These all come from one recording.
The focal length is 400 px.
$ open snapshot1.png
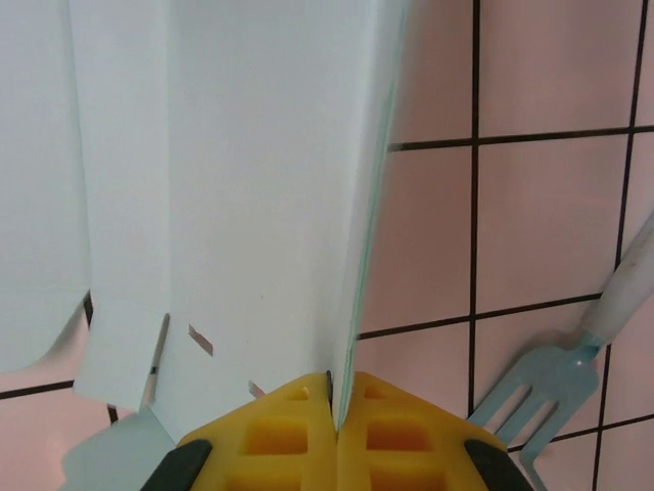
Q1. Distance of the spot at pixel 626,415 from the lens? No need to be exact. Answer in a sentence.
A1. In this image, the depth of the spot at pixel 626,415 is roughly 0.28 metres.

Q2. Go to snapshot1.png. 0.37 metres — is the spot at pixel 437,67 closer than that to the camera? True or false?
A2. True.

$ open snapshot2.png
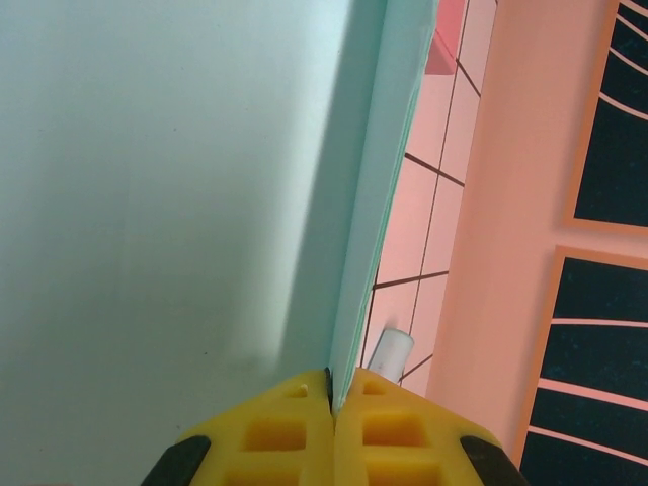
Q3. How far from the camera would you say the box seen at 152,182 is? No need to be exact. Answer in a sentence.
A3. From the lens, the box seen at 152,182 is about 0.13 metres away.

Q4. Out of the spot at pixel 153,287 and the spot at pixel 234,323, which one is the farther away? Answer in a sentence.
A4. Between the spot at pixel 234,323 and the spot at pixel 153,287, the one that lies farther from the camera is the spot at pixel 234,323.

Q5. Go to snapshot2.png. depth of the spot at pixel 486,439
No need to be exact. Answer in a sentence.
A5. Seen from the camera, the spot at pixel 486,439 lies at a depth of 0.06 metres.

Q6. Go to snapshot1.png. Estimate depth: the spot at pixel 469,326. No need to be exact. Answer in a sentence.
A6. Relative to the camera, the spot at pixel 469,326 sits at a depth of 0.24 metres.

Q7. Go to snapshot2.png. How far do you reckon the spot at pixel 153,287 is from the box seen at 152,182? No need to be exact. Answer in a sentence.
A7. The distance separating the spot at pixel 153,287 and the box seen at 152,182 is roughly 0.04 metres.

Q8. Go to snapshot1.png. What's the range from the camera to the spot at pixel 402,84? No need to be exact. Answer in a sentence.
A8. The z-distance from the camera to the spot at pixel 402,84 is 0.20 metres.

